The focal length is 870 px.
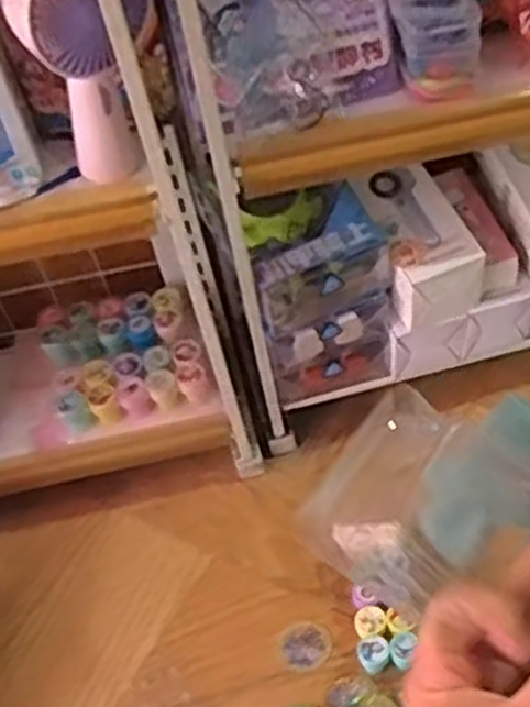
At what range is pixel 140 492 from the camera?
81.8 cm

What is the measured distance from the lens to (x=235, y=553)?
2.526 ft

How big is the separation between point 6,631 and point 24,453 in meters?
0.159

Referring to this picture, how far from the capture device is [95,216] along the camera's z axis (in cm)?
59.2

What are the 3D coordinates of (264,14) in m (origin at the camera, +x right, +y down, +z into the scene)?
(0.002, -0.207, 0.591)

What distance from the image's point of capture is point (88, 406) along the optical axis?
29.38 inches

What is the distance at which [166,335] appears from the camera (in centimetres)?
80.3

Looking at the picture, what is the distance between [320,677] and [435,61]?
0.474 m

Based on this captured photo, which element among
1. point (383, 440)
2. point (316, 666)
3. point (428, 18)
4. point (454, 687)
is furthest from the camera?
point (383, 440)

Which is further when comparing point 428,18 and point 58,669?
point 58,669

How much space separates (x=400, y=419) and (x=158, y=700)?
0.350 meters

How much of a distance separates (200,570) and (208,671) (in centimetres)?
9.4

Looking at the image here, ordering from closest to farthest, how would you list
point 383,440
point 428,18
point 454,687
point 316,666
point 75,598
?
point 454,687 < point 428,18 < point 316,666 < point 75,598 < point 383,440

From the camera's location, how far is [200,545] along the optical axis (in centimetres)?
78.0

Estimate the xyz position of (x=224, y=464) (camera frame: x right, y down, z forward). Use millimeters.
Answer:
(-37, 105, 817)

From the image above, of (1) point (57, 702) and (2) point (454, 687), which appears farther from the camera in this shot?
(1) point (57, 702)

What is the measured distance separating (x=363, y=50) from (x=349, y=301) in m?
0.194

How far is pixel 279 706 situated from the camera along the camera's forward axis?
2.241ft

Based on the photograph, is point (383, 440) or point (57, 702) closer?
point (57, 702)

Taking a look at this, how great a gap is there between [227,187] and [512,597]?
0.362 metres

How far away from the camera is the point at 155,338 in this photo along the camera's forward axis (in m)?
0.804

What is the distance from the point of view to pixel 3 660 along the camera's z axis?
74.4 cm

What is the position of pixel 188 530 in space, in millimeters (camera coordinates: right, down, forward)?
(-70, 162, 790)
